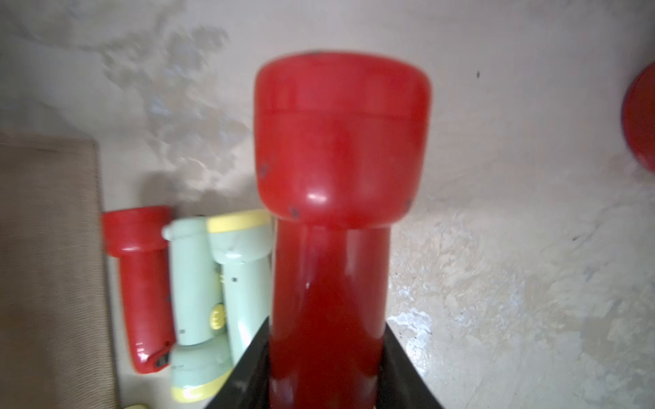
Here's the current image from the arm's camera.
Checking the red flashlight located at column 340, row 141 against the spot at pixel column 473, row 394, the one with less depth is the red flashlight located at column 340, row 141.
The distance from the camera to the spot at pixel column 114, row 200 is 8.6 in.
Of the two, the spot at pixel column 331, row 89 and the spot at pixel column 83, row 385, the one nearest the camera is the spot at pixel column 331, row 89.
